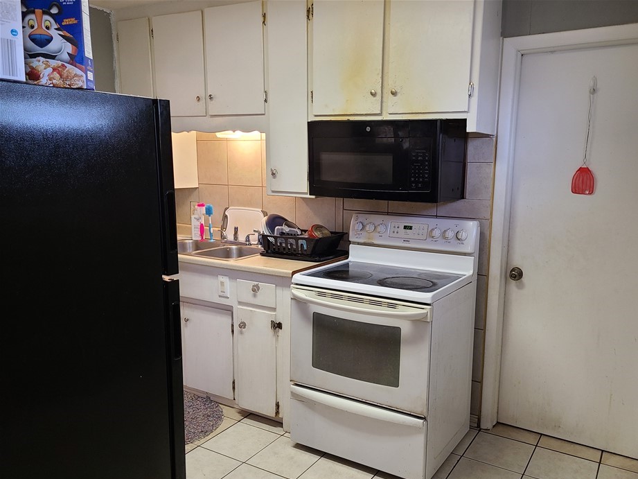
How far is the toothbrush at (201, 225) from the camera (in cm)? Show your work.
Opposite edges: (201, 202), (200, 240)
Real size parallel to the image plane ≈ 26.3 cm
Size in pixels = sqrt((201 - 200)^2 + (240 - 202)^2) = 38 px
Focal length ≈ 530 px
Distance from the camera = focal length * real size / size in pixels = 530 * 26.3 / 38 = 366.8 cm
